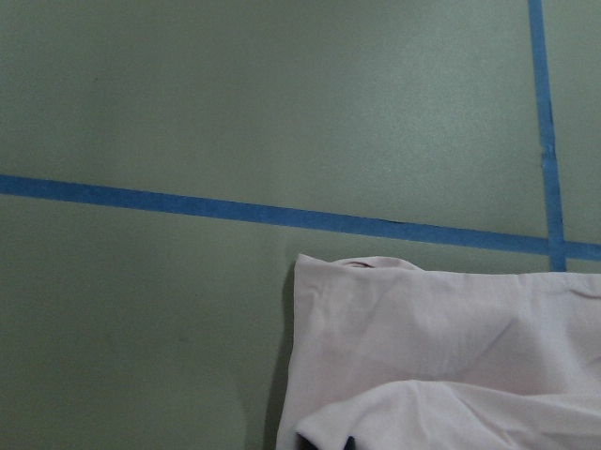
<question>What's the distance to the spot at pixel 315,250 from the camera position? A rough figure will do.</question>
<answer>approx. 23 cm</answer>
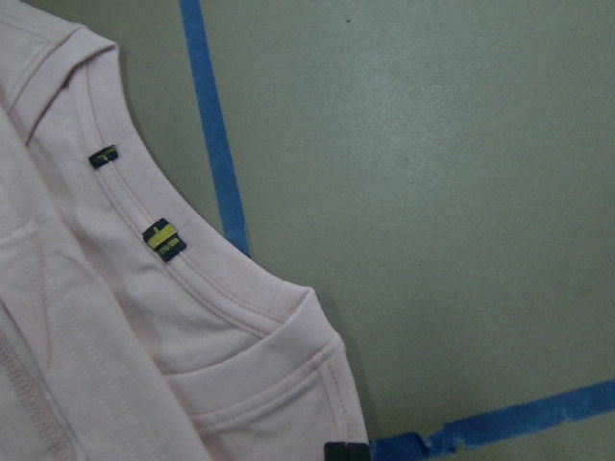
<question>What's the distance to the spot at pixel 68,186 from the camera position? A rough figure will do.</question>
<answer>approx. 20 cm</answer>
